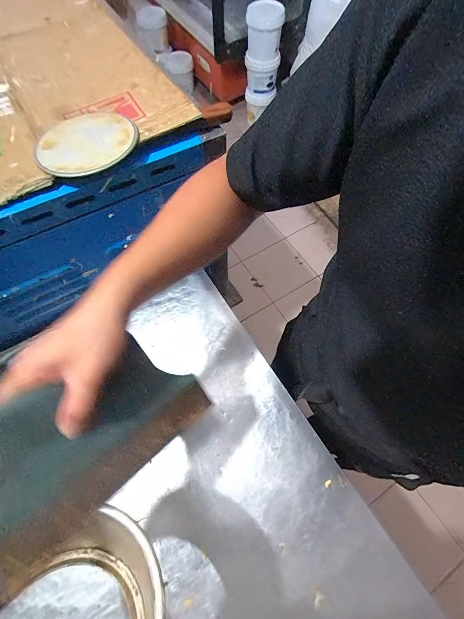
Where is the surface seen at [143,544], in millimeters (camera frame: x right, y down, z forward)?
(-72, 191, 229)

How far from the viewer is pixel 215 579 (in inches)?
14.70

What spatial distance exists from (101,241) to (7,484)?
342 millimetres

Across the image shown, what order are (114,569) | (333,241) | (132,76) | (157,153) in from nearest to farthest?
(114,569), (157,153), (132,76), (333,241)

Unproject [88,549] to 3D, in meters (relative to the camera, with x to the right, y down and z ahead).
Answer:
(-0.139, 0.232, 0.272)

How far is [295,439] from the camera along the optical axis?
0.449 meters

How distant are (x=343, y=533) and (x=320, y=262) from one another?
138.5 centimetres

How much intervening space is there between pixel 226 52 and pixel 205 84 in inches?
9.94

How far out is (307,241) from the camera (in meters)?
1.554

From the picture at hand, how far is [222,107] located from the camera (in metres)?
0.417

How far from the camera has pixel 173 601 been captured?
1.198ft

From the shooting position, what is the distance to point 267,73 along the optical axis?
6.192 ft

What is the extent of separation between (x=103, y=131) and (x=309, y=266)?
1362mm

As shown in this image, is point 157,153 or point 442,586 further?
point 442,586

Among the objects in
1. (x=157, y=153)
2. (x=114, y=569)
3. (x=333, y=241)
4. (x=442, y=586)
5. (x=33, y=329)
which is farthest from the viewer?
(x=333, y=241)

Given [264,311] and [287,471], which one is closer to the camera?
[287,471]

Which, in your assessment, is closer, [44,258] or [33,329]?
[44,258]

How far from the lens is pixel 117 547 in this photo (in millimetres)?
273

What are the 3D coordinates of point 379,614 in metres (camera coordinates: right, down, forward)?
(0.186, 0.384, 0.355)

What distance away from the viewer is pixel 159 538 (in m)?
0.392

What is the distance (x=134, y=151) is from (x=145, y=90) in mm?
134

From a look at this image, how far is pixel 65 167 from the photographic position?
0.349 meters

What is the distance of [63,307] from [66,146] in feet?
0.922
